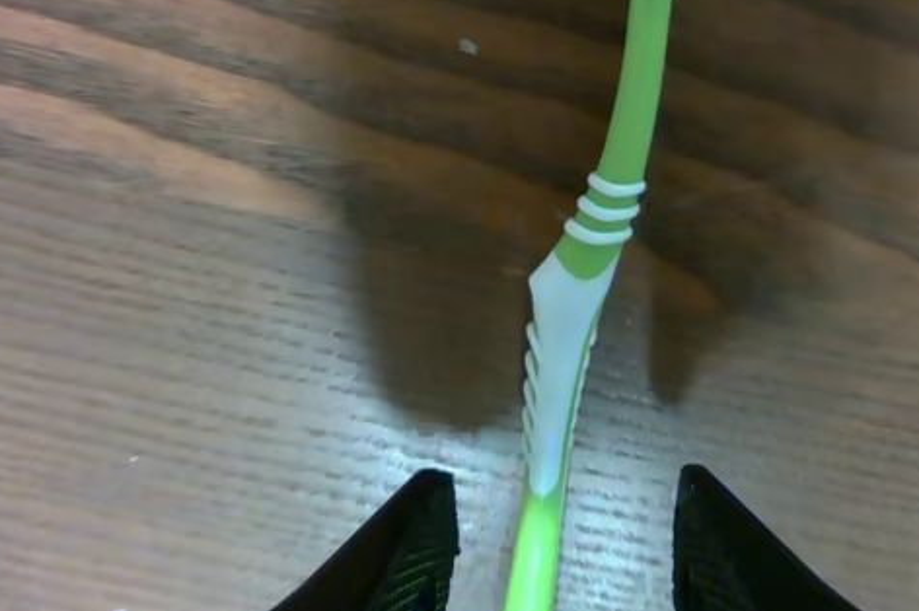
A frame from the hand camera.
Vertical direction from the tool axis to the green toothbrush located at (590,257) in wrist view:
up
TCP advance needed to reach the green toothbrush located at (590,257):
1.2 centimetres
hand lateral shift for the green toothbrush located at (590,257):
0.7 centimetres to the right
